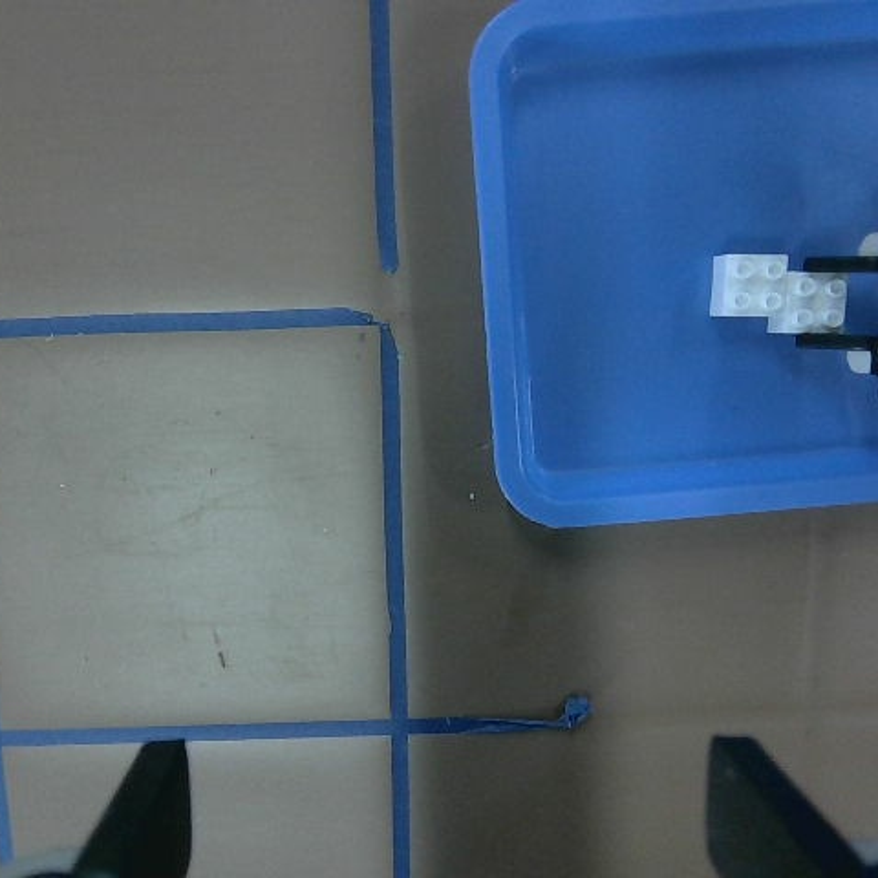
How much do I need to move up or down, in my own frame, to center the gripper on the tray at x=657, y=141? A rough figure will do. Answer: up by 18 cm
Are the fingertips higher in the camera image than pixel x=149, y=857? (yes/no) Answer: yes
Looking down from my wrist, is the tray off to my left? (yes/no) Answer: no
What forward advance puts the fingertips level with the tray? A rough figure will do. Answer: 31 cm
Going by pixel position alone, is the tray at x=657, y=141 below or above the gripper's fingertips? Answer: above
